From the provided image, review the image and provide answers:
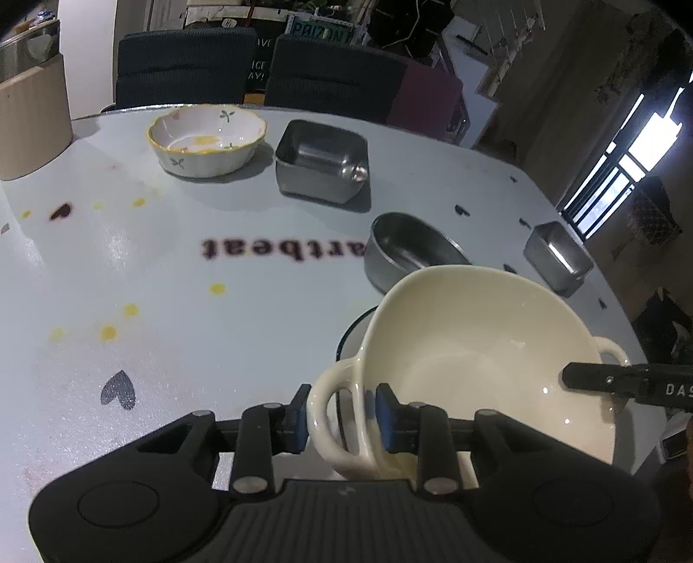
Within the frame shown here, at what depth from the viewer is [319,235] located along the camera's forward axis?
1.049 ft

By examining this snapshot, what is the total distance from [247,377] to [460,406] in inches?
5.75

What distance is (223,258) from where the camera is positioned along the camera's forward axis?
269 millimetres

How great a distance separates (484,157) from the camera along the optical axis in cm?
64.1

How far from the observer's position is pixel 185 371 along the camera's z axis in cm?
20.7

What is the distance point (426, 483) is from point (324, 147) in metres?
0.437

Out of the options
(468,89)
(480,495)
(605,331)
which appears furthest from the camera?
(468,89)

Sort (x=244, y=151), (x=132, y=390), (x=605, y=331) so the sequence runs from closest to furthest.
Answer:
(x=132, y=390), (x=244, y=151), (x=605, y=331)

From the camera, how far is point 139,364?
7.79 inches

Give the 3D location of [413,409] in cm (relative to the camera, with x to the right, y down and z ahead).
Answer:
(2.3, 3.2, 10.7)

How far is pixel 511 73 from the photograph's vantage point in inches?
75.52

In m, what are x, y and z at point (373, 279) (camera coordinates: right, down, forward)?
(0.025, -0.034, 0.297)

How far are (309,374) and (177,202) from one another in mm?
227

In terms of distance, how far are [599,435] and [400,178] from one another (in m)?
0.410

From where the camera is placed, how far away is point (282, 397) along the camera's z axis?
220 millimetres

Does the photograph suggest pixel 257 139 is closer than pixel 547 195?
Yes

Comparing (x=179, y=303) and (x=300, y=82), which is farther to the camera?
(x=300, y=82)

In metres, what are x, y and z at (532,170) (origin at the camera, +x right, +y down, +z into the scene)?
(1.759, -1.381, 2.449)

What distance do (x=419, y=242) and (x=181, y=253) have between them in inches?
9.06

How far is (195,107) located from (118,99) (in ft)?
1.944

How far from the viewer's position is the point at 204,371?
212 mm

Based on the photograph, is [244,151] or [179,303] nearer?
[179,303]

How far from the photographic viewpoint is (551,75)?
1.860 metres
